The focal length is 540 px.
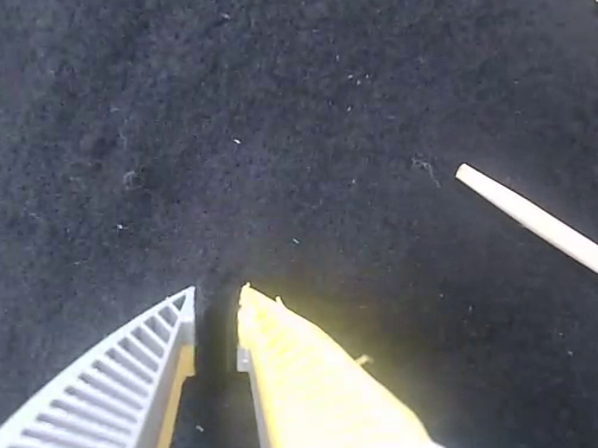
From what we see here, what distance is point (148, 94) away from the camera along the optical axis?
0.431 ft

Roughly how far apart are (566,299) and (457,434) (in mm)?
44

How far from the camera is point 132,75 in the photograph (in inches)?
5.15

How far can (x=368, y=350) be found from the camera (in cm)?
13.2

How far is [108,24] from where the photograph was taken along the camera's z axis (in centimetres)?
13.1

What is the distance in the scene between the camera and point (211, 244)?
132mm

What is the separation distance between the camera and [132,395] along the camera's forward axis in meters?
0.089

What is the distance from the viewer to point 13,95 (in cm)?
12.7

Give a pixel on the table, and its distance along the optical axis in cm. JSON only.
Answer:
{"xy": [126, 113], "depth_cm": 13.0}

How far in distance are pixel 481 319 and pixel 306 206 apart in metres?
0.052

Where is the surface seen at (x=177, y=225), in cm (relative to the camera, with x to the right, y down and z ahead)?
(-3.0, 0.0, 13.1)

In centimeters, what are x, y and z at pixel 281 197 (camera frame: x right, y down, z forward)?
(-0.4, -0.7, 13.5)

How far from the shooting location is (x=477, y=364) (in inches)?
5.33

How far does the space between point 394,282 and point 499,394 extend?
35 mm
